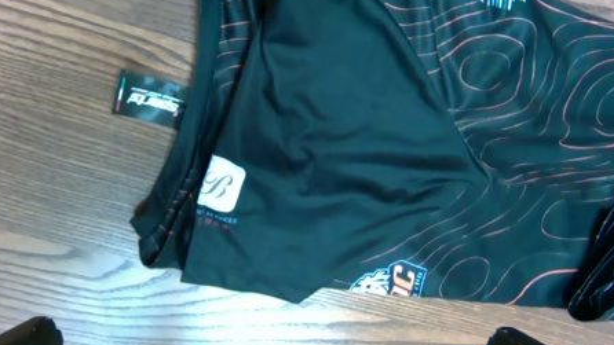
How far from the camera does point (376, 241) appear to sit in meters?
0.336

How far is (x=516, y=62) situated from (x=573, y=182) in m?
0.110

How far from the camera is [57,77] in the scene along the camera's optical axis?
0.910 feet

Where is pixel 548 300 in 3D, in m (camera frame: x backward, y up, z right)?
(-0.385, -0.108, 0.202)

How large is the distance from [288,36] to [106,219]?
0.584 feet

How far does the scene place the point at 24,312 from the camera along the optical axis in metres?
0.316

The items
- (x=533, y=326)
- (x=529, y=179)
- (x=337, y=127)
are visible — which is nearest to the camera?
(x=337, y=127)

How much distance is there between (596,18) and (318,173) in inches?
8.76

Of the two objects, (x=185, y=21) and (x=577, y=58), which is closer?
(x=185, y=21)

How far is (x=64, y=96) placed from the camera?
28.2 centimetres

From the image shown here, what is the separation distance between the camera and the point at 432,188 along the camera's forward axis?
1.084ft

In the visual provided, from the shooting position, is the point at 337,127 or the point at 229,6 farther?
the point at 337,127

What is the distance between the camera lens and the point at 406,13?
0.294m

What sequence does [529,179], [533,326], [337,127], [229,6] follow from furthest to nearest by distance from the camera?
1. [533,326]
2. [529,179]
3. [337,127]
4. [229,6]

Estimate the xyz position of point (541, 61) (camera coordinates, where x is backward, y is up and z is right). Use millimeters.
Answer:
(-322, 77, 162)

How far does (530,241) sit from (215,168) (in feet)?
0.839

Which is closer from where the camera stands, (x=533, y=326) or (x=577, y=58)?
(x=577, y=58)

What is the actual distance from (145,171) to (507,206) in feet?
0.891

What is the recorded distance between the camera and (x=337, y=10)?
280mm

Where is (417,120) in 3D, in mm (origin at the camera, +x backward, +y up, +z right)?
(-312, 35, 75)

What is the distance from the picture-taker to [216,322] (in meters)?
0.344

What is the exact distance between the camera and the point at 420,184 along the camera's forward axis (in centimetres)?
32.7

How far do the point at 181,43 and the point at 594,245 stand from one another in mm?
357
